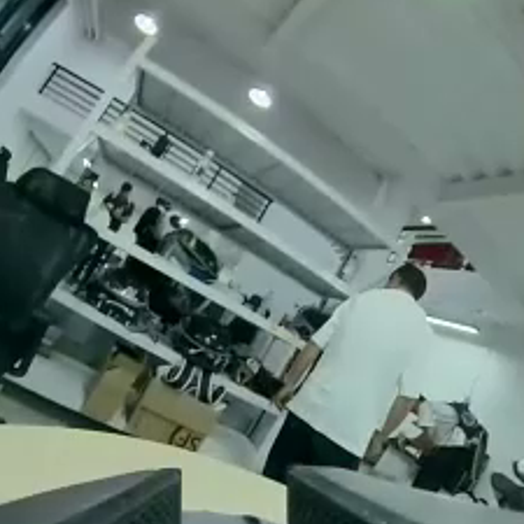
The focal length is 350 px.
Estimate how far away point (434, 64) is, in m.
1.735
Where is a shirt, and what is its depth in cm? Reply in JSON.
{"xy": [376, 338], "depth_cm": 143.8}
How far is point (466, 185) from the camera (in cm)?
251.8
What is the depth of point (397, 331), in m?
1.429
